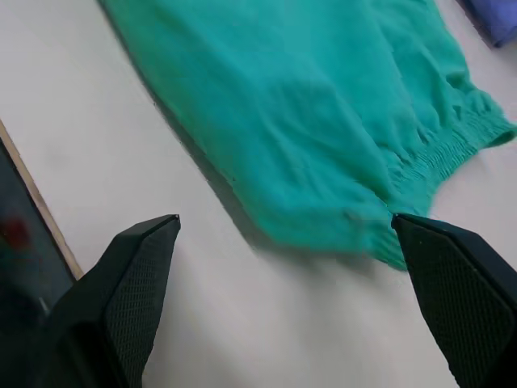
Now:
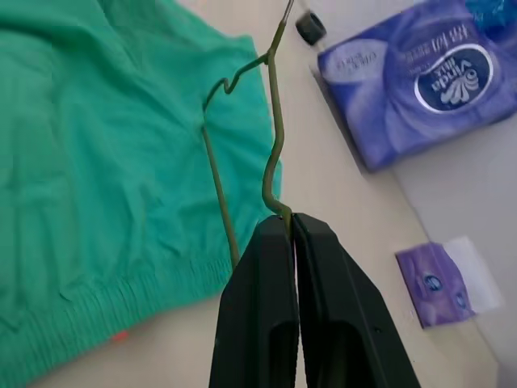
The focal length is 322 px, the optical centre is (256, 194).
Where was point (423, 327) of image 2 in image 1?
out of view
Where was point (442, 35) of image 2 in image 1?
out of view
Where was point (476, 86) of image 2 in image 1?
out of view
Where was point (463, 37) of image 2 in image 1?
out of view
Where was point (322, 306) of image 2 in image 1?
on the gripper
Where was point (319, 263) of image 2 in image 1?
on the gripper
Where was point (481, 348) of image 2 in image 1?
out of view
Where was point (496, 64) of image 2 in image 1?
out of view
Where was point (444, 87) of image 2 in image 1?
out of view
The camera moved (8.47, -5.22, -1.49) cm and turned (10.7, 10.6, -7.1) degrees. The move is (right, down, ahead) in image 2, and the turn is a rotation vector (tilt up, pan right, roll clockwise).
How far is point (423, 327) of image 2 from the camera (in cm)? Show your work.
Match in image 1: out of view, so can't triangulate
Depth by eye ~ 47.2 cm
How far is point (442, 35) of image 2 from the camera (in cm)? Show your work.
Match in image 1: out of view, so can't triangulate
Depth by eye ~ 54.5 cm
